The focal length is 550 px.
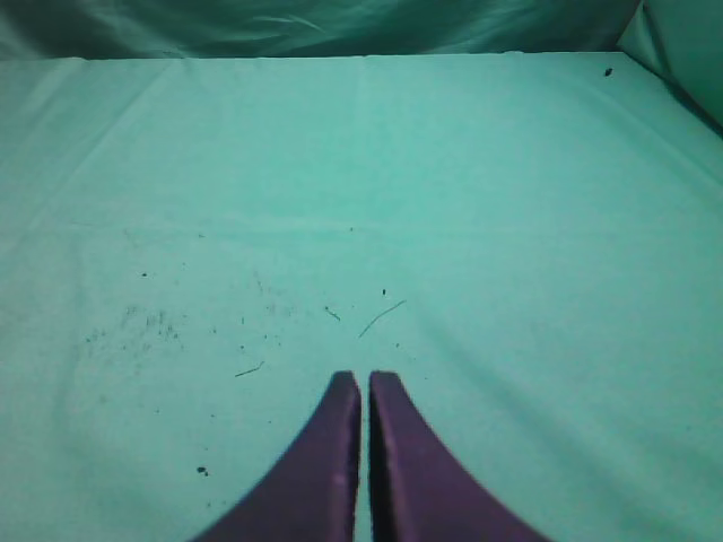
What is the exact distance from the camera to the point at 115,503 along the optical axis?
0.239 metres

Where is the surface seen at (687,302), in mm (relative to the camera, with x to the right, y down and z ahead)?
(184, 29, 319)

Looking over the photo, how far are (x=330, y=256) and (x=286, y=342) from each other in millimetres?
78

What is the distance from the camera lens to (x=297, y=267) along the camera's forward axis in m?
0.359

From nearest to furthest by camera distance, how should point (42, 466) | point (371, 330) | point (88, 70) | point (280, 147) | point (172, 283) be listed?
point (42, 466) < point (371, 330) < point (172, 283) < point (280, 147) < point (88, 70)

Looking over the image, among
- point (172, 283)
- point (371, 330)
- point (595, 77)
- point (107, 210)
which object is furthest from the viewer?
point (595, 77)

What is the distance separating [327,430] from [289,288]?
25.7 centimetres

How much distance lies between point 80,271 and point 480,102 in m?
0.382

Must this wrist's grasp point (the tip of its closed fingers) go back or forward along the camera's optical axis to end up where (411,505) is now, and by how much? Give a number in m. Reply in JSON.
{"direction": "back", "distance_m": 0.051}

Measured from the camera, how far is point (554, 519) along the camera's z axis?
0.225 m

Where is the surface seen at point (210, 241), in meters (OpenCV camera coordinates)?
(-0.107, -0.007, 0.385)

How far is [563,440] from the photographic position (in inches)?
9.96

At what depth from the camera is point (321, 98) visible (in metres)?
0.565

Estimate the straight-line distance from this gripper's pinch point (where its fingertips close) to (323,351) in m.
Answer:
0.184

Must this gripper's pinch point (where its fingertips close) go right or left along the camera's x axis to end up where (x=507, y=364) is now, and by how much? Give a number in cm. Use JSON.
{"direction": "right", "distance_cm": 7.6}

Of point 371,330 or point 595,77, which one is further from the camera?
point 595,77

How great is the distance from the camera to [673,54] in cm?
54.3

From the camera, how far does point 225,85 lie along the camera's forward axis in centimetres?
60.6

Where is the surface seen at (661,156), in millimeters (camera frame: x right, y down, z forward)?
(237, -75, 445)

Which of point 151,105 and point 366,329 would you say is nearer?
point 366,329

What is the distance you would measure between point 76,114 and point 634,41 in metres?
0.593

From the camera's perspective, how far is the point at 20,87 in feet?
2.063

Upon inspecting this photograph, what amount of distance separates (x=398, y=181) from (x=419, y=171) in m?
0.022

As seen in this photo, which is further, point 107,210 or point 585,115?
point 585,115

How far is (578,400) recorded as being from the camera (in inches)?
10.63

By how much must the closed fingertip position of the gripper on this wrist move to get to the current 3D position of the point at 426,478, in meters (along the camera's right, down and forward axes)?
(0.010, 0.006, -0.045)

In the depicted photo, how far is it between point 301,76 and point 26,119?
28.2 cm
